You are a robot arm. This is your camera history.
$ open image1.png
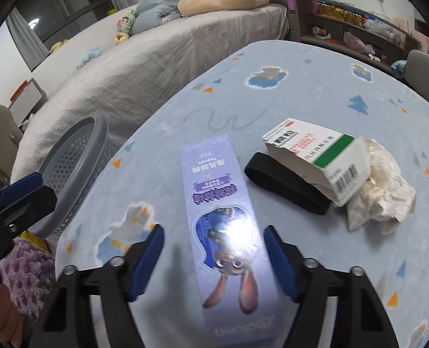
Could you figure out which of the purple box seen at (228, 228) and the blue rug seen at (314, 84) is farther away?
The blue rug
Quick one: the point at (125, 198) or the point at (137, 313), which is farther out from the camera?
The point at (125, 198)
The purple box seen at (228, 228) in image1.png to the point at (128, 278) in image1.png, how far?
Roughly 63 millimeters
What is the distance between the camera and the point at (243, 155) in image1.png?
Roughly 169 millimeters
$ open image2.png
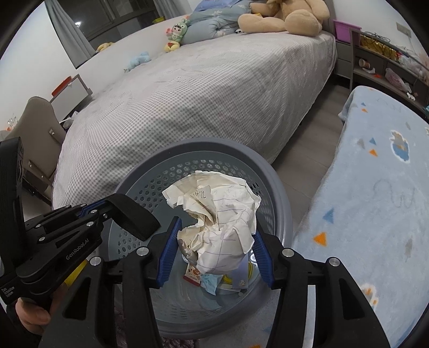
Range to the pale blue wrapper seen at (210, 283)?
Roughly 310 millimeters
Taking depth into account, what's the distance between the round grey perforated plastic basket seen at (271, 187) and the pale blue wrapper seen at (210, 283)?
Roughly 277 millimeters
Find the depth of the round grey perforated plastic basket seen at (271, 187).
Roughly 158 millimeters
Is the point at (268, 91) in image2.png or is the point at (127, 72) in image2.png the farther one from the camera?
The point at (127, 72) in image2.png
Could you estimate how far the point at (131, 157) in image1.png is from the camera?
Roughly 209 millimeters
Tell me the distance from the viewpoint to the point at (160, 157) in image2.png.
Roughly 261 millimeters
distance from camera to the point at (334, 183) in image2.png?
Roughly 165 millimeters
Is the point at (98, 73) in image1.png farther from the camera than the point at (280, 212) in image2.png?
Yes
